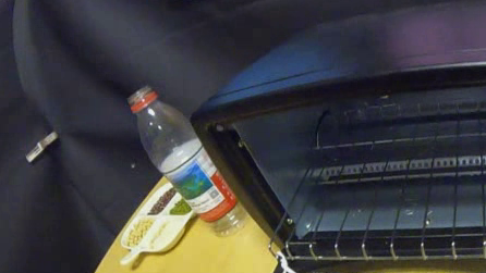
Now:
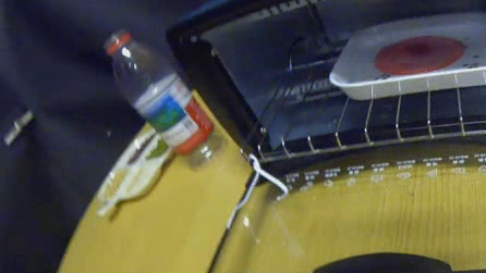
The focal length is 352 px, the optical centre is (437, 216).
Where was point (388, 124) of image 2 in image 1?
[413, 242]
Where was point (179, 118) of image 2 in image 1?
[205, 187]
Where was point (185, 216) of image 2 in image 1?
out of view
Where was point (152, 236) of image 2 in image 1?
out of view
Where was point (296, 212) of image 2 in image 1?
out of view
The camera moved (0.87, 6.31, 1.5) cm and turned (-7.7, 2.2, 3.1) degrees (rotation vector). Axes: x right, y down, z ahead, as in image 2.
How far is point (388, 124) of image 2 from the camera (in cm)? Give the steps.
Match in image 1: (413, 242)
Lens distortion: too large to triangulate
Estimated depth ≈ 26.9 cm
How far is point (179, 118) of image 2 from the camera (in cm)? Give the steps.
Match in image 1: (205, 187)
Lens distortion: too large to triangulate
Estimated depth ≈ 28.1 cm
